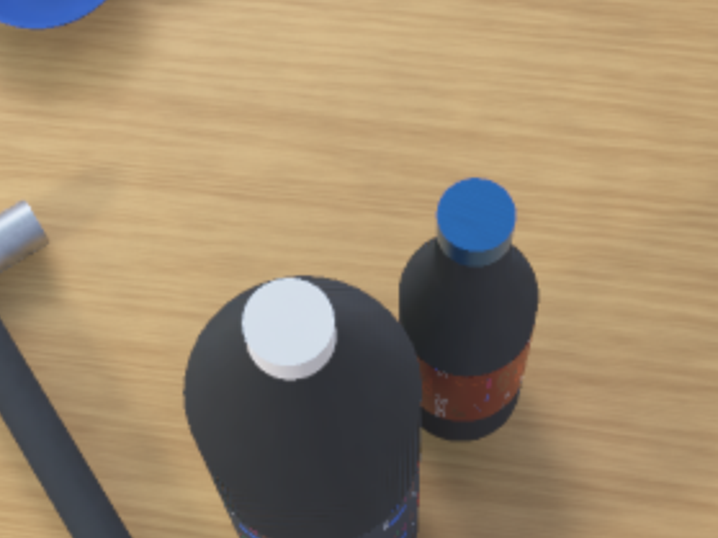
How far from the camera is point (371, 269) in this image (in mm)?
904

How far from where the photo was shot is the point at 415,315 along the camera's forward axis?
29.09 inches

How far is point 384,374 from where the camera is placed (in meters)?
0.617

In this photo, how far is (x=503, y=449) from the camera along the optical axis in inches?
34.27

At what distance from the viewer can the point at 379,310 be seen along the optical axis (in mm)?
643

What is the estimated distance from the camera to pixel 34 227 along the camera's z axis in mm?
891

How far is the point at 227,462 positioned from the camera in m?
0.625
